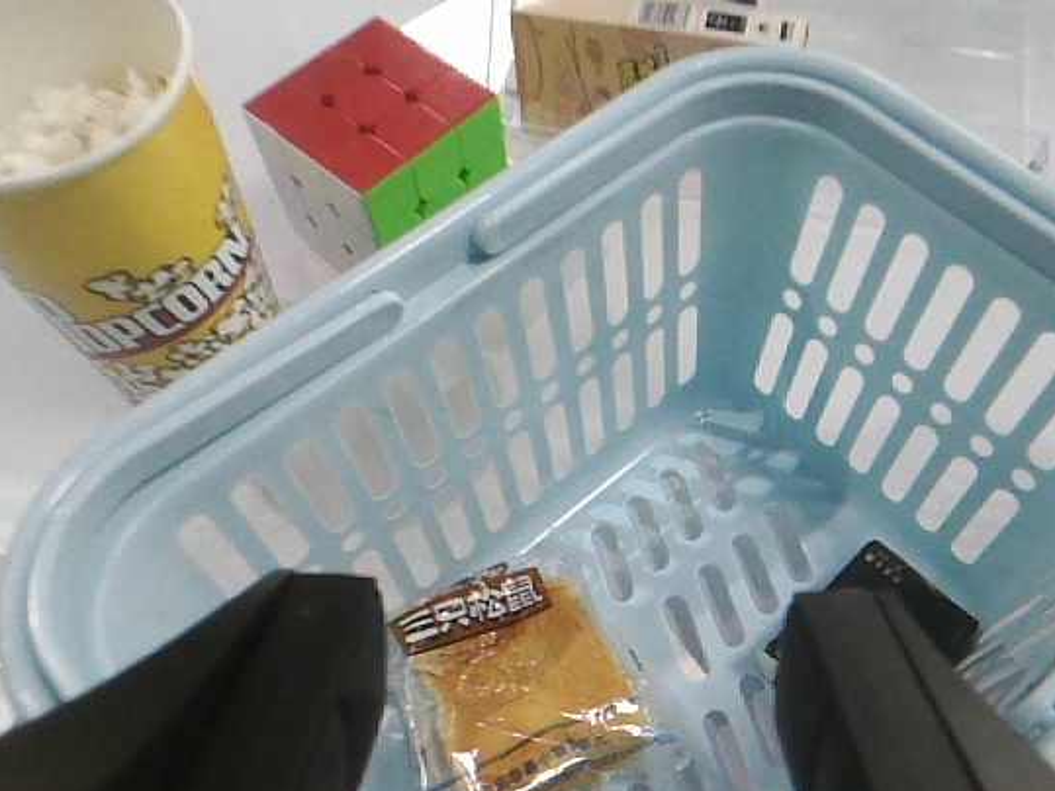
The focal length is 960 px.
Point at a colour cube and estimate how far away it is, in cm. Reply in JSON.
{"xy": [376, 132], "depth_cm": 45.3}
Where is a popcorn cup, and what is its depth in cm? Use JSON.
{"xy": [124, 235], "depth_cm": 36.0}
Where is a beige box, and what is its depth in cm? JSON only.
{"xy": [584, 49], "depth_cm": 51.3}
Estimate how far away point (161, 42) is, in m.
0.376
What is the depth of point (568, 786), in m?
0.353
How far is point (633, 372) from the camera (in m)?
0.419
